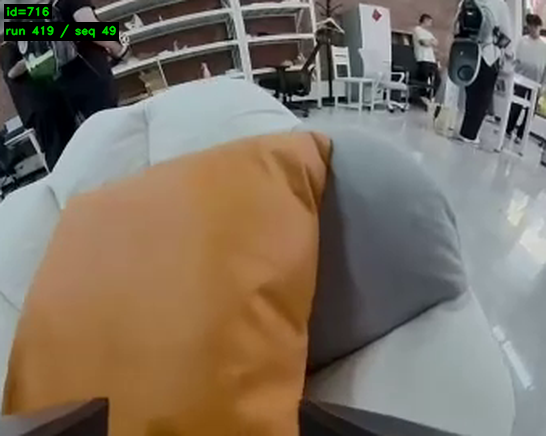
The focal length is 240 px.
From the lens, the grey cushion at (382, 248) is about 9.6 in away.
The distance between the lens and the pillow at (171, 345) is 5.5 in.
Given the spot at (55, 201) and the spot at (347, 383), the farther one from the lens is the spot at (55, 201).
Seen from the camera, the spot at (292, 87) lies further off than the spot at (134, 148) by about 107.5 in.
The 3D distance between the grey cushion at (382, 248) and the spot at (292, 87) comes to 129.5 in.
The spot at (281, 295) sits 6.8 in from the camera.
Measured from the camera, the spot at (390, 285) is 9.4 in away.
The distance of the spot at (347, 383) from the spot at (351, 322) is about 2.6 in.
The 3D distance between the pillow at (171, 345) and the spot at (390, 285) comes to 8.3 in.
